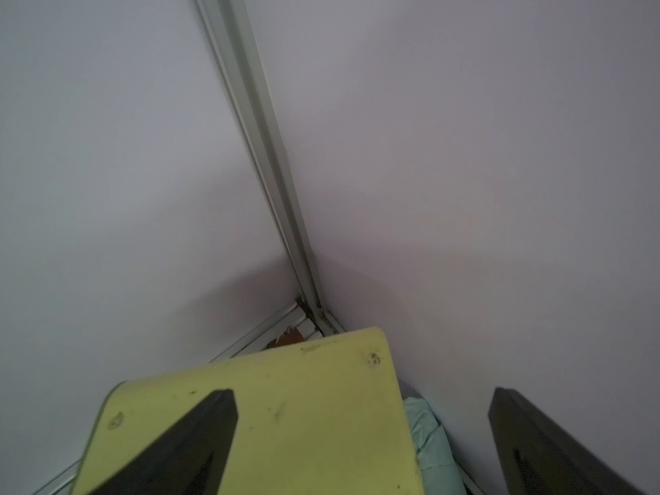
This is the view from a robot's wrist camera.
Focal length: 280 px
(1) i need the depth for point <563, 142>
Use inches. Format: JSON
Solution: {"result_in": 3.5}
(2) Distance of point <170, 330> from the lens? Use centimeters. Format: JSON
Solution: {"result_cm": 34.3}
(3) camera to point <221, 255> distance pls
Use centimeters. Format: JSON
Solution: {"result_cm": 33.4}
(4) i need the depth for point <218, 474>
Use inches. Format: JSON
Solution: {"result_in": 3.4}
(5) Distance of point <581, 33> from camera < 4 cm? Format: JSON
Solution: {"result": false}
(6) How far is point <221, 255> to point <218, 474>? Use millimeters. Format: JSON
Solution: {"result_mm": 268}
